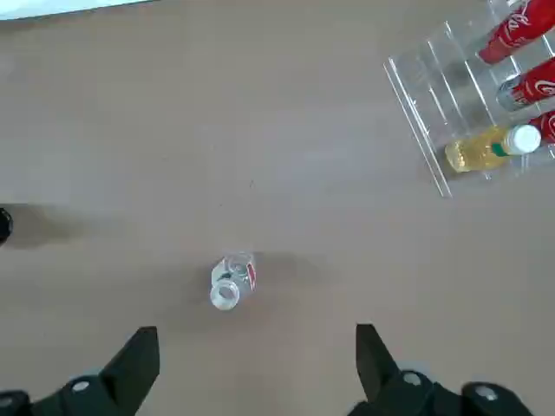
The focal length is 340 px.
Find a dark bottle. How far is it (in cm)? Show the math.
Position in the image: (3, 225)
Edges: (6, 211), (6, 240)
Span in pixels = 240 - 211 = 29 px
Real span ≈ 5.9 cm
Distance from the camera = focal length * real span / span in pixels = 340 * 5.9 / 29 = 69.2 cm
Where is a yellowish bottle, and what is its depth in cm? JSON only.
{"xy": [486, 150], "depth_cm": 55.2}
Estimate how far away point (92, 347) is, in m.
0.680
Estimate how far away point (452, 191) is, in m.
0.658
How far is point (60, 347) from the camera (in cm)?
68.1
